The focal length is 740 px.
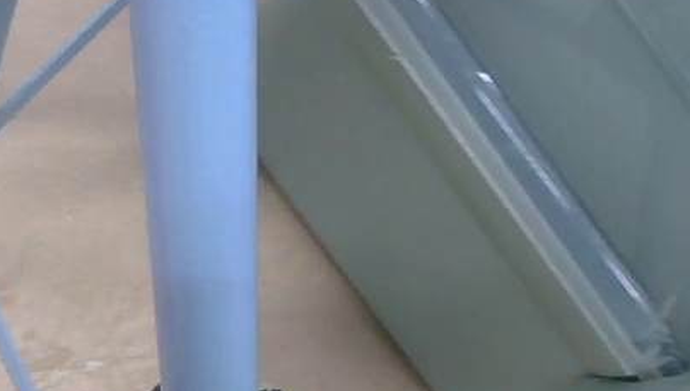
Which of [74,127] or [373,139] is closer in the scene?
[373,139]

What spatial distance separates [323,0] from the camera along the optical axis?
0.219 m

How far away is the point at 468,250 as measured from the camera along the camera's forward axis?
236 mm

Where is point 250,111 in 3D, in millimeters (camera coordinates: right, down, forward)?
(-11, -9, 81)

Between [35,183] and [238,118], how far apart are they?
7.67 inches

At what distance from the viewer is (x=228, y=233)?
8.4 centimetres

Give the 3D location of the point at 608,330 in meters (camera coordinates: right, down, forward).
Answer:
(0.073, 0.038, 0.212)

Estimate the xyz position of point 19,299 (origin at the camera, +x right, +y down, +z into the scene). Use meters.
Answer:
(-0.108, 0.034, 0.232)

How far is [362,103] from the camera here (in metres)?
0.235

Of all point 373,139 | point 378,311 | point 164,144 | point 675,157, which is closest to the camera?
point 164,144

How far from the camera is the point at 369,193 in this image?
0.259 metres

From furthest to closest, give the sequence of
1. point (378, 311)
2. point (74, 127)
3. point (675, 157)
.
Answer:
point (378, 311) > point (74, 127) > point (675, 157)

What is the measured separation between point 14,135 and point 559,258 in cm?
18.4

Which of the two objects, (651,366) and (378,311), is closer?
(651,366)

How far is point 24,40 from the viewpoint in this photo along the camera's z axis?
10.50 inches

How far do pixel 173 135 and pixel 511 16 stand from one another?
0.138 m

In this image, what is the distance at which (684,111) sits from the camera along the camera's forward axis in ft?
0.614

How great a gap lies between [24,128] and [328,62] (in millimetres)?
111

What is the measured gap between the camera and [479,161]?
0.685 ft

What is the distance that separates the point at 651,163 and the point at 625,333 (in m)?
0.049

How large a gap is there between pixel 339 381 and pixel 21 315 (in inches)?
4.87

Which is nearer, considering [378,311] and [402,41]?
[402,41]

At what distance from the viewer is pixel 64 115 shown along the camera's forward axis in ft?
0.867
